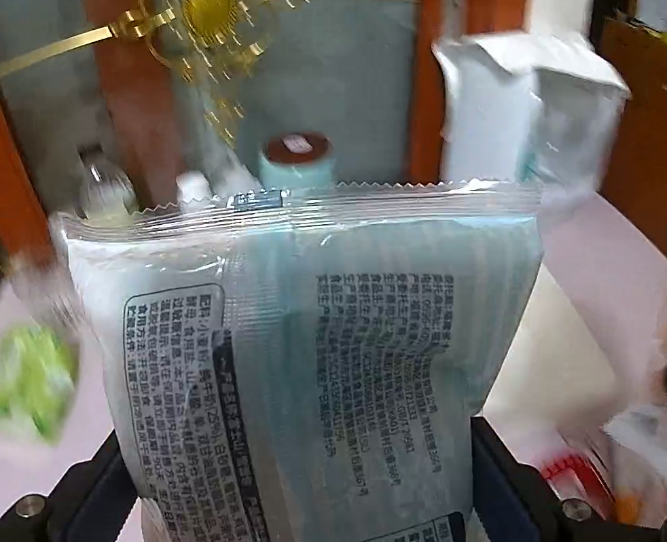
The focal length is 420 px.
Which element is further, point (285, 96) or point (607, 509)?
point (285, 96)

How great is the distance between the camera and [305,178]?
521 millimetres

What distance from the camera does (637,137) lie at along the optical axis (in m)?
1.62

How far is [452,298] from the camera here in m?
0.09

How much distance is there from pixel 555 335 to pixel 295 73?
48.0cm

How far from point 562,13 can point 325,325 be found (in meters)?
0.77

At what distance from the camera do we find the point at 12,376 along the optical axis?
35.5cm

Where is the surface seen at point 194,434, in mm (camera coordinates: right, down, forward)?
(-29, 34, 80)

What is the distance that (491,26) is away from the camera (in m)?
0.55

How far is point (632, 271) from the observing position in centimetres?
57.1

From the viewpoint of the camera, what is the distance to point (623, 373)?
1.405 ft

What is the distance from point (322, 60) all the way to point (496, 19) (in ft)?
0.94

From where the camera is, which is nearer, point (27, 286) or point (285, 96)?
point (27, 286)

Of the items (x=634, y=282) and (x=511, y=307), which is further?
(x=634, y=282)

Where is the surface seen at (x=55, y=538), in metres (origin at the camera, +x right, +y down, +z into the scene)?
(-0.050, 0.048, 0.052)

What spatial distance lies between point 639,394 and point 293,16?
660mm

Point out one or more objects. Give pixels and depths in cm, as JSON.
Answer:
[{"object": "pale blue snack packet", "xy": [301, 392], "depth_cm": 8.5}, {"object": "pink table", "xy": [607, 257], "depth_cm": 59.5}]

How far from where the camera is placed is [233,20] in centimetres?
46.7
